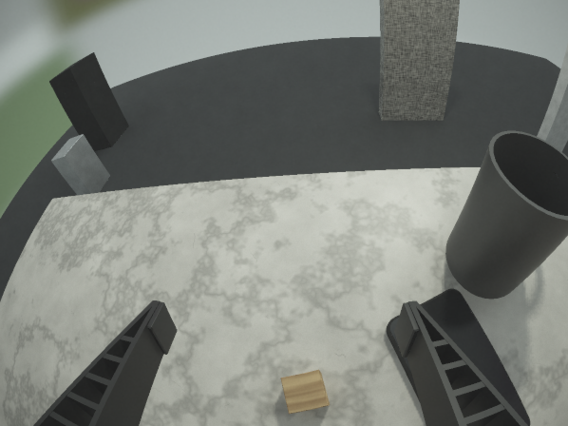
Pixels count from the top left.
Are my fingertips within 5.1 inches of the block @ 305,392?
yes
How far must the arm move sideways so the gripper is aligned with point 523,297? (in inches) No need to be exact.
It's 8 inches right.
How far must the arm move sideways so the gripper is aligned with the mug @ 509,221? (in inches) No need to be exact.
Roughly 5 inches right for the mug @ 509,221.
How far is point 224,406 from my fingertips? (in inches) No need to be exact.
Around 5 inches to point 224,406.
How far ahead of the fingertips is point 475,207, measured along the gripper's pointing direction? (in inches) No need to be exact.
Close to 3 inches.
Along the approach vector, what's the offset from the TCP to point 523,297? (in inches) No need to be exact.
Approximately 2 inches.
3 inches forward along the gripper axis — would that still leave it short of the mug @ 509,221?
no
Lining up with point 475,207 — what's the left/right and up/down move for the gripper? (in inches) No need to be exact.
5 inches right and 1 inch up should do it.
